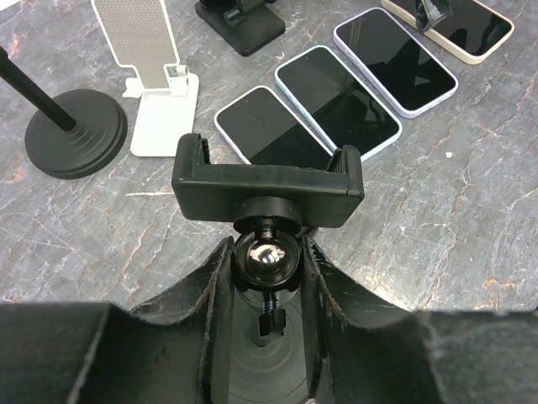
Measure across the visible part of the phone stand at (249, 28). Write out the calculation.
Actual size: about 9.1 cm
Endpoints: (213, 28), (284, 28)
Size in pixels = 284 - 213 = 71 px
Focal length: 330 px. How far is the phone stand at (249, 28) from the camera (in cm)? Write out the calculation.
Depth = focal length * actual size / size in pixels = 330 * 9.1 / 71 = 42.3 cm
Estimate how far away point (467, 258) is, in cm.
30.4
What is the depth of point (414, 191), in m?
0.330
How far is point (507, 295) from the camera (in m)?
0.291
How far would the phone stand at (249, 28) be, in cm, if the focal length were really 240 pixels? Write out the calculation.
Depth = focal length * actual size / size in pixels = 240 * 9.1 / 71 = 30.8 cm
